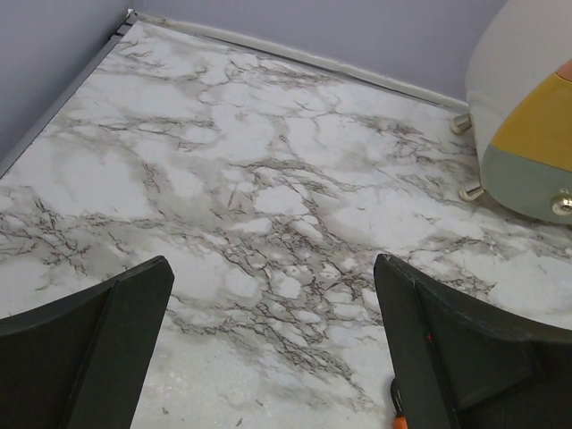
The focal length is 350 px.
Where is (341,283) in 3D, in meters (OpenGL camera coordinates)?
(0.051, -0.063, -0.340)

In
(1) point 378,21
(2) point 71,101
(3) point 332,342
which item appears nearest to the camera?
(3) point 332,342

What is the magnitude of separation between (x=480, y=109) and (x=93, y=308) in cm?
44.0

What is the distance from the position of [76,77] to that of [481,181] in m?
0.513

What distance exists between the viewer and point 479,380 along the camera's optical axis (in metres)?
0.070

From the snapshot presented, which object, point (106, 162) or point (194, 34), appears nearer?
point (106, 162)

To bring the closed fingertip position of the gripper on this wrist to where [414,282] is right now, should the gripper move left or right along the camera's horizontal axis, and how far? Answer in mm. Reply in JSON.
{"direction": "right", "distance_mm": 45}

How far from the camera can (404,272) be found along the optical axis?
11.8 cm

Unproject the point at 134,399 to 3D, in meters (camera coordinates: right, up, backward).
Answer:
(-0.050, -0.058, -0.112)

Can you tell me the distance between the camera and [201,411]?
0.261 m

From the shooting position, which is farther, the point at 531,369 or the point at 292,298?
the point at 292,298

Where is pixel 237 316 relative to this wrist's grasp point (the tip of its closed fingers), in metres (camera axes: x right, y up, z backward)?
(-0.038, -0.066, -0.155)

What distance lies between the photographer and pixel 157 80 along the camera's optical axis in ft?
1.459

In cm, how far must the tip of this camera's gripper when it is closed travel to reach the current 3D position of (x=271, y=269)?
18.8

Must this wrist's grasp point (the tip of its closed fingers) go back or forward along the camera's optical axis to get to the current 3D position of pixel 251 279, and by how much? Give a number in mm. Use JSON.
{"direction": "forward", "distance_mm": 176}

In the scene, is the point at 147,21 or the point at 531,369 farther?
the point at 147,21

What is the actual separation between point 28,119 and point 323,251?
354 mm

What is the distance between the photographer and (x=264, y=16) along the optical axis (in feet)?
1.681

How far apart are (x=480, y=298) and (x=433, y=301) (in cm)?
32.0

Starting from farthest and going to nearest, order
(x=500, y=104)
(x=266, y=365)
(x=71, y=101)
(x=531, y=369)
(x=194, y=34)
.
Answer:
1. (x=194, y=34)
2. (x=71, y=101)
3. (x=500, y=104)
4. (x=266, y=365)
5. (x=531, y=369)

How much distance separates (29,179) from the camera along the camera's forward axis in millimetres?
336

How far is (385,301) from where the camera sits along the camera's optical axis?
135mm

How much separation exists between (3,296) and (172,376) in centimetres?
15.1

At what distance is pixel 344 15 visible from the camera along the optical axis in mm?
489

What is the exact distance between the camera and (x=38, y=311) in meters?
0.086

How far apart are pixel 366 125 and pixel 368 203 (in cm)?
13.2

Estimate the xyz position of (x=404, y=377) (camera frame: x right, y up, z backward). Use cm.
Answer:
(3.8, -5.2, -11.4)
